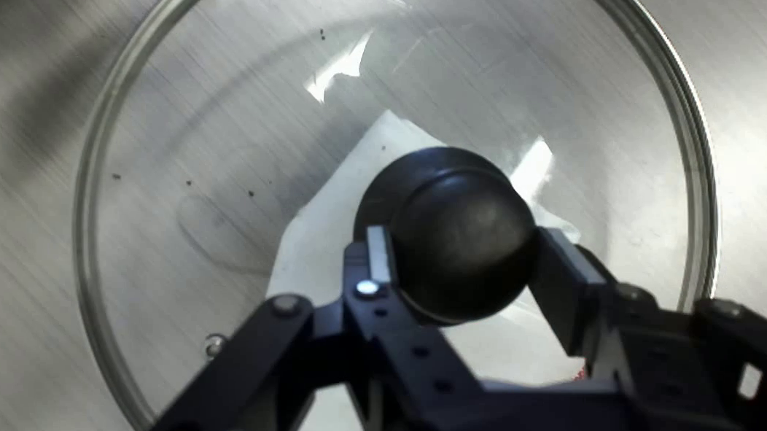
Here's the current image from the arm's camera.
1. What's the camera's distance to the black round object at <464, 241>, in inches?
Approx. 6 in.
